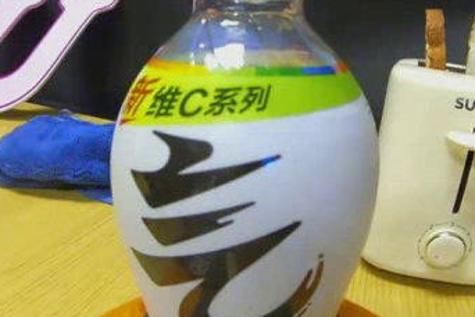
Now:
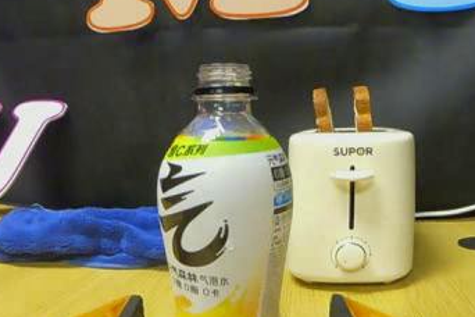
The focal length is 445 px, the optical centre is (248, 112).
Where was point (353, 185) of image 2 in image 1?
[472, 155]
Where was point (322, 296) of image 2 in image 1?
[391, 292]
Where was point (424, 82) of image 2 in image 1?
out of view
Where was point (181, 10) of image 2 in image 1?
out of view
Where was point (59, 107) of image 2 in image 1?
out of view
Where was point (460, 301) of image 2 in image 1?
out of view
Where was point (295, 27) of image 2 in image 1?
out of view
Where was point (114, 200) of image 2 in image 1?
hidden
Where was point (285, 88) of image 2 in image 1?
out of view
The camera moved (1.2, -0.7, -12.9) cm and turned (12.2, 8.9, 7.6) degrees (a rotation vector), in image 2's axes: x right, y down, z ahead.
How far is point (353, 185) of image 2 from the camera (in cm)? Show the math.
In image 1: (472, 155)
Lens distortion: too large to triangulate
Depth by eye ~ 39.7 cm
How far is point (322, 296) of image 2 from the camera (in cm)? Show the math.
In image 1: (391, 292)
Lens distortion: too large to triangulate
Depth by eye ~ 39.2 cm
